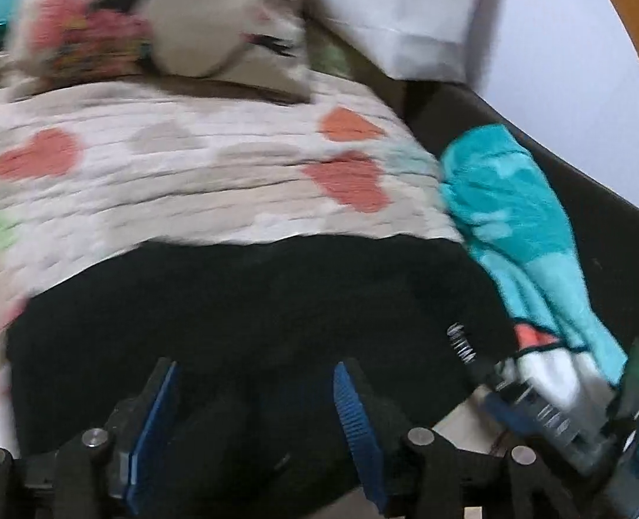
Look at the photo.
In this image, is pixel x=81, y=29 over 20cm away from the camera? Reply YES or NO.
YES
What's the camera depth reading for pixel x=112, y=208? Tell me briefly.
Maybe 26cm.
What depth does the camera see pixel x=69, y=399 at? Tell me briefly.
Close to 16cm.
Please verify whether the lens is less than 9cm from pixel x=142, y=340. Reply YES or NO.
NO
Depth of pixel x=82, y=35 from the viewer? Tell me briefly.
Roughly 26cm.
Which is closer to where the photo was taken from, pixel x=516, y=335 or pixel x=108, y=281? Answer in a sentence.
I'd say pixel x=108, y=281.
